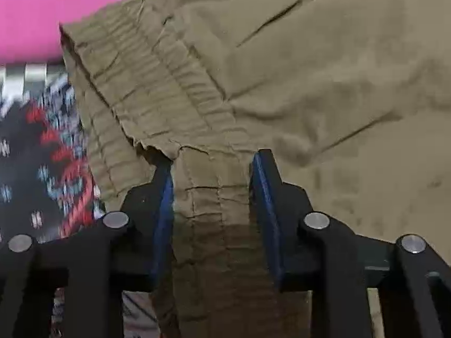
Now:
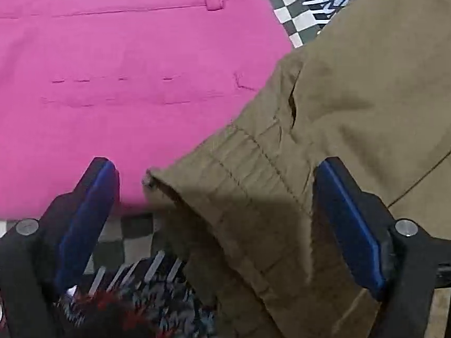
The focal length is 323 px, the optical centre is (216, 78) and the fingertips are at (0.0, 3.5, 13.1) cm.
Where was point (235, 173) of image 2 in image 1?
[106, 26]
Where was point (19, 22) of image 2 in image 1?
out of view
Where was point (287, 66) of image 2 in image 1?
out of view
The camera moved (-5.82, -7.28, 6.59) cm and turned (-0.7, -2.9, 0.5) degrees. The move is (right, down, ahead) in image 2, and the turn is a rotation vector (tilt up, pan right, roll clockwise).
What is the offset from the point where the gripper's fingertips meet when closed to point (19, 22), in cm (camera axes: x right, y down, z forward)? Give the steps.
Match in image 1: out of view, so can't triangulate
Depth ≈ 16.5 cm
Right of the camera ≈ -11.8 cm
Down from the camera ≈ -3.4 cm
Offset = (right, down, depth) - fingertips = (-11.8, -3.4, 16.5) - (0.0, 3.5, 13.1) = (-11.8, -6.9, 3.4) cm
Would closing now pinch that exact spot? no
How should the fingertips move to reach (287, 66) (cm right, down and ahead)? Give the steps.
Match in image 1: out of view, so can't triangulate
Depth ≈ 13.6 cm
Right of the camera = (x - centre x) * depth / focal length = (287 - 216) * 13.6 / 323 = 3.0 cm
Down from the camera = (y - centre y) * depth / focal length = (66 - 78) * 13.6 / 323 = -0.5 cm
Offset = (right, down, depth) - fingertips = (3.0, -0.5, 13.6) - (0.0, 3.5, 13.1) = (3.0, -4.0, 0.5) cm
Would closing now pinch that exact spot? no
